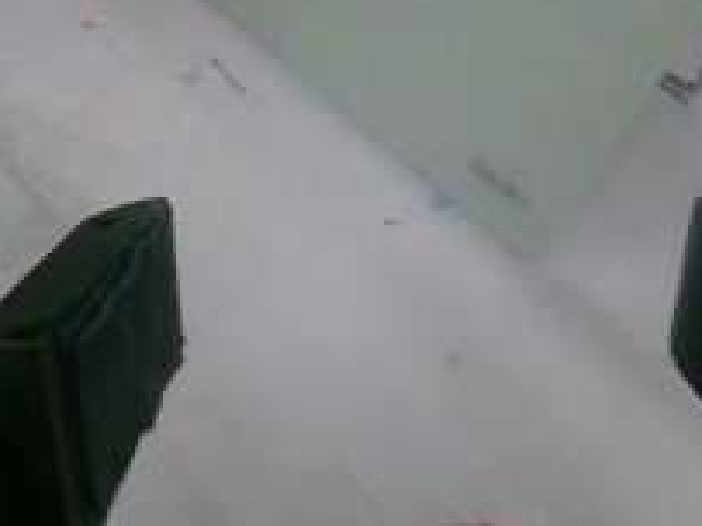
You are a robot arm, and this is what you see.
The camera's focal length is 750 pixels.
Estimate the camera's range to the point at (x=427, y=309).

20.6 cm

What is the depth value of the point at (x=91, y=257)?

8.2 cm

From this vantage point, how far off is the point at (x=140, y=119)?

23.4 cm

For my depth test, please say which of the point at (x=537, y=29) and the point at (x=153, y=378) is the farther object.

The point at (x=537, y=29)

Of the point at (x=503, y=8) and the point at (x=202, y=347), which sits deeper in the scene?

The point at (x=503, y=8)

